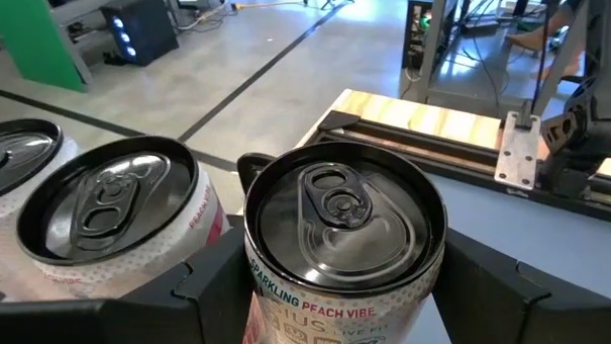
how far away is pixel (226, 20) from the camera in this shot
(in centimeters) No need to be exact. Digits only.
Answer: 382
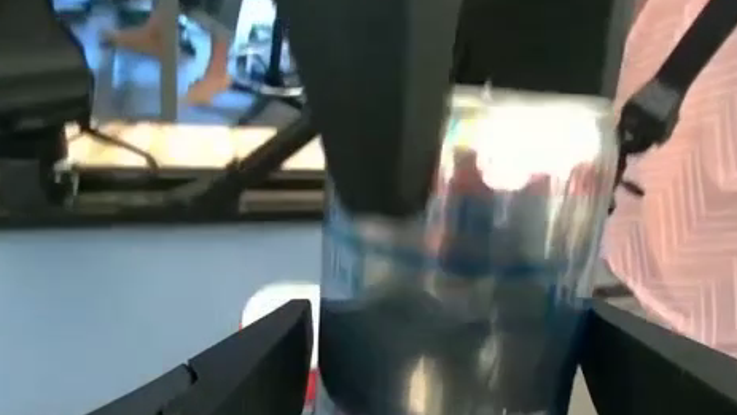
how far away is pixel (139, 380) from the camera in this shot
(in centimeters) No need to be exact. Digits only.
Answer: 36
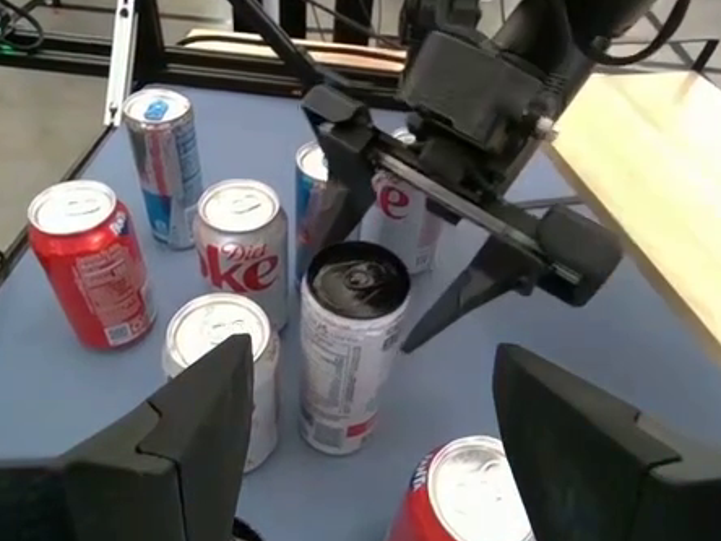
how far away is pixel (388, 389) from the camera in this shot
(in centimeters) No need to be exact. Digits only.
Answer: 41
